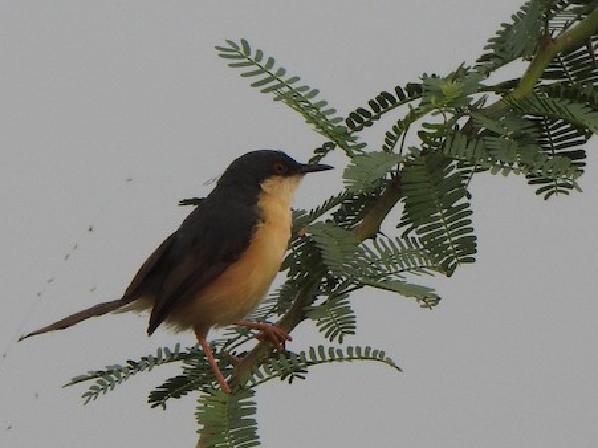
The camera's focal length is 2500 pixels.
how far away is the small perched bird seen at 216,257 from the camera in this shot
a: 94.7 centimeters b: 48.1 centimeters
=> a: 94.7 centimeters
